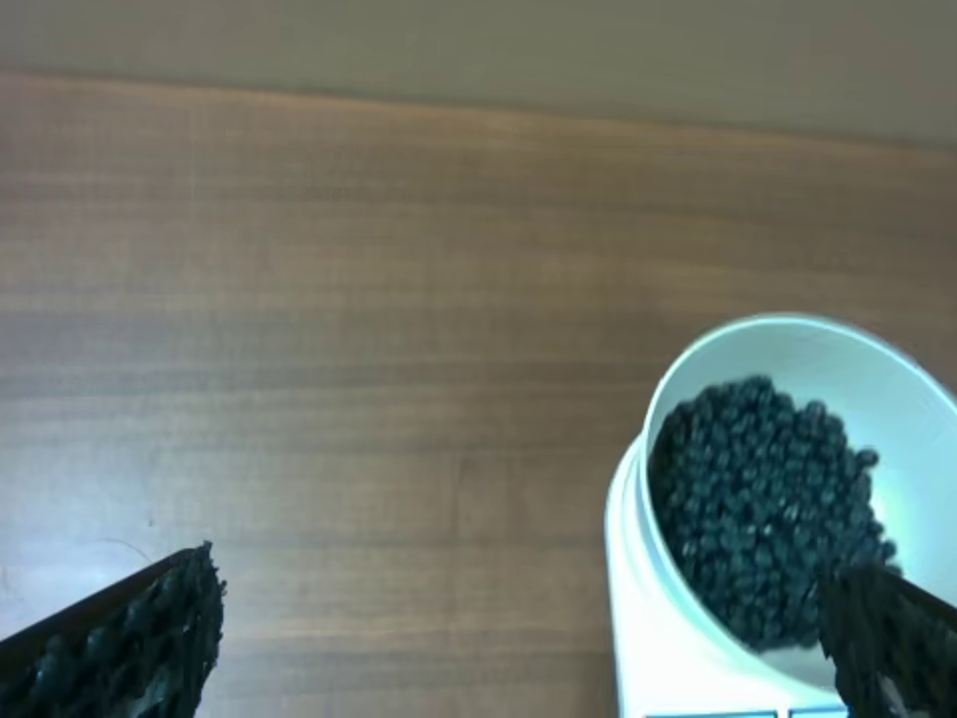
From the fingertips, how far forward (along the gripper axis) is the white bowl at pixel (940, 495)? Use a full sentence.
The axial distance from the jaws to the white bowl at pixel (940, 495) is 18.0 cm.
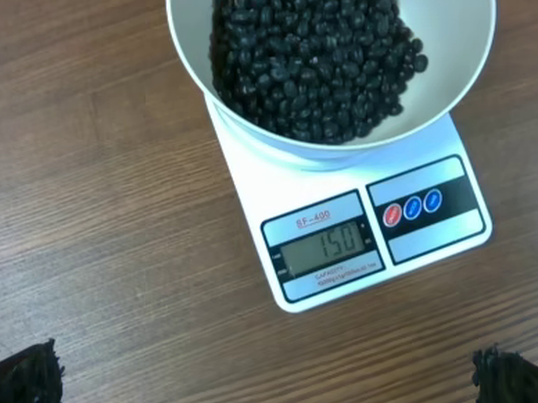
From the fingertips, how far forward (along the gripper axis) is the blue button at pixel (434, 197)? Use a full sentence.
The axial distance from the jaws to the blue button at pixel (434, 197) is 19.9 cm.
